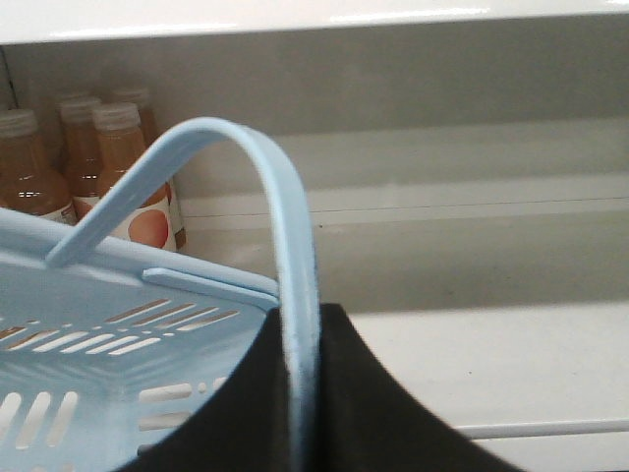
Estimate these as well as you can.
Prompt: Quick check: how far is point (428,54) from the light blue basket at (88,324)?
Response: 48.5 cm

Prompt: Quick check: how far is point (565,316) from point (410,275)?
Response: 15.0 cm

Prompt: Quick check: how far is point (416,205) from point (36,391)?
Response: 48.8 cm

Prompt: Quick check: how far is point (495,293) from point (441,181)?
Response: 18.8 cm

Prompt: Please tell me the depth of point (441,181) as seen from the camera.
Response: 63.9 cm

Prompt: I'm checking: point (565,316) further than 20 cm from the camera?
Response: yes

